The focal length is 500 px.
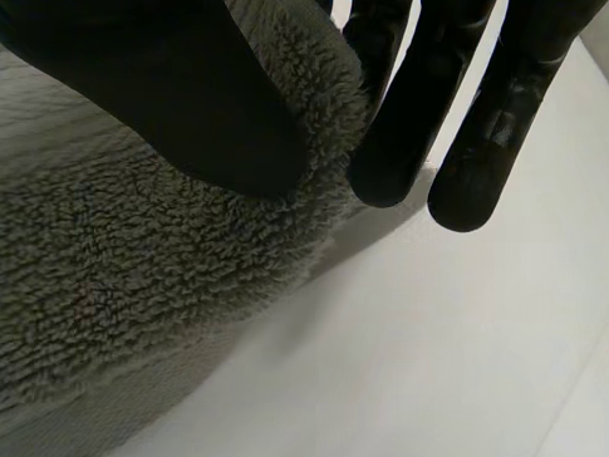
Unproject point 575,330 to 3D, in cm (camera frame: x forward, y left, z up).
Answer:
(33.4, -18.5, -7.0)

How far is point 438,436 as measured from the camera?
0.237 metres

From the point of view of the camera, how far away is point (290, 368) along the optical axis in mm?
204

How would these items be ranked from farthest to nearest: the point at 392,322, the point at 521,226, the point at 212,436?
the point at 521,226
the point at 392,322
the point at 212,436

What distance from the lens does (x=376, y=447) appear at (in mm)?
215

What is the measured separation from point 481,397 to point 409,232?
3.76 inches

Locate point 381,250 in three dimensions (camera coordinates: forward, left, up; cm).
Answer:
(25.6, -4.0, -1.1)

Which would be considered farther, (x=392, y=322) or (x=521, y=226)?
(x=521, y=226)

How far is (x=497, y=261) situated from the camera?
0.312m

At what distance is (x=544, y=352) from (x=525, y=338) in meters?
0.018

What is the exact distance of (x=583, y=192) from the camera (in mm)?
418

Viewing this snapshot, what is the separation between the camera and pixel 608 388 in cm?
33.5

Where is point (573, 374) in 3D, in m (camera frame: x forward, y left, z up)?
(0.316, -0.173, -0.094)

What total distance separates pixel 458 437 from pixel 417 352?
1.82 inches

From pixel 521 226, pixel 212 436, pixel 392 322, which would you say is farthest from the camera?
pixel 521 226

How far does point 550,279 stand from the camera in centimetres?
33.7

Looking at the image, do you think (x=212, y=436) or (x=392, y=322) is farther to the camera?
(x=392, y=322)

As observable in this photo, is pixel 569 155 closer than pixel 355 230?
No

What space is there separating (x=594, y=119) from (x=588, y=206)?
0.142m

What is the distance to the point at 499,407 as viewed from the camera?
0.269 meters

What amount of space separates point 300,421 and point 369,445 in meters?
0.037

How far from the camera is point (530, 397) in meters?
0.286

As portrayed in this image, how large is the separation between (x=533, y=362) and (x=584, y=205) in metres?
0.180
